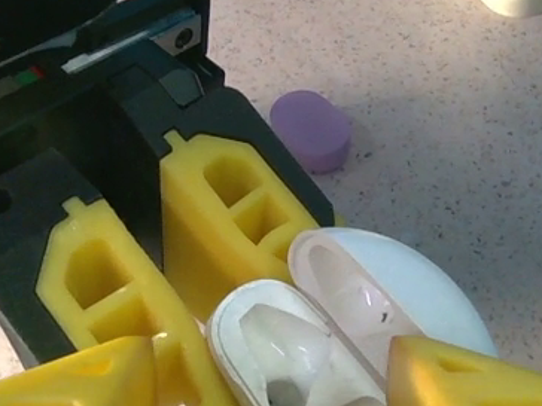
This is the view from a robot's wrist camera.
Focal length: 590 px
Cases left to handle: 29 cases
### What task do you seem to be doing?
Handling an open white earbud-style case

### Are my fingertips within 10 cm of the lilac stub located at (308, 130)? Reply YES or NO.
NO.

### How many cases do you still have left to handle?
29 cases

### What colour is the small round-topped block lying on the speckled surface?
The small block is purple.

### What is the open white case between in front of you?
Your yellow gripper fingers

